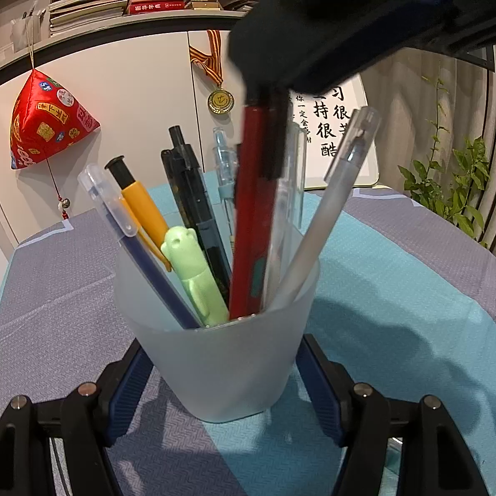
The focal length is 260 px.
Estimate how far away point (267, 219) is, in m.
0.085
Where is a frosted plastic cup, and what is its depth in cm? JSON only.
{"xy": [227, 372], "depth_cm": 8.2}
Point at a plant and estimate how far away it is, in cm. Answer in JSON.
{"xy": [420, 187], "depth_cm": 46.8}
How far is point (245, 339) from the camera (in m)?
0.073
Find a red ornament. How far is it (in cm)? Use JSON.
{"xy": [49, 119], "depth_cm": 28.7}
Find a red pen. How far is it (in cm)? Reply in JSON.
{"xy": [264, 123], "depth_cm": 6.4}
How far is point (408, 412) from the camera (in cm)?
6.2
